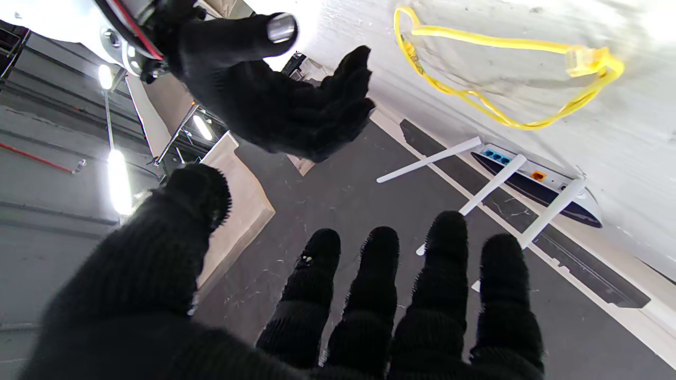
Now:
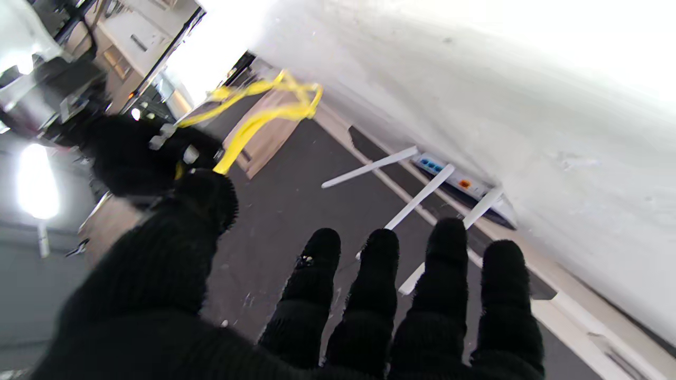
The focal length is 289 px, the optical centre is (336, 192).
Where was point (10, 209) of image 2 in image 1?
[96, 206]
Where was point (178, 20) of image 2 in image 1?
hidden
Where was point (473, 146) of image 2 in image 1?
[552, 133]
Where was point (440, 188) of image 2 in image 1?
[507, 181]
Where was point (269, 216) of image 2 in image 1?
[320, 212]
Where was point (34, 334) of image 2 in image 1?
hidden
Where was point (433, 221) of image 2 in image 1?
[495, 218]
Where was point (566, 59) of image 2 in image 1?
out of view
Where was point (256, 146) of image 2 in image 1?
hidden
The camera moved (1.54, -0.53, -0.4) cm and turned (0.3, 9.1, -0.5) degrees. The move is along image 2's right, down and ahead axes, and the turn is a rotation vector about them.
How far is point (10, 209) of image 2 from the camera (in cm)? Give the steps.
Same point in image 1: (96, 206)
Lens distortion: too large to triangulate
Estimated depth ≈ 223.1 cm
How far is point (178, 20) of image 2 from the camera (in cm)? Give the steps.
Same point in image 1: hidden, so can't triangulate
Estimated depth ≈ 182.3 cm
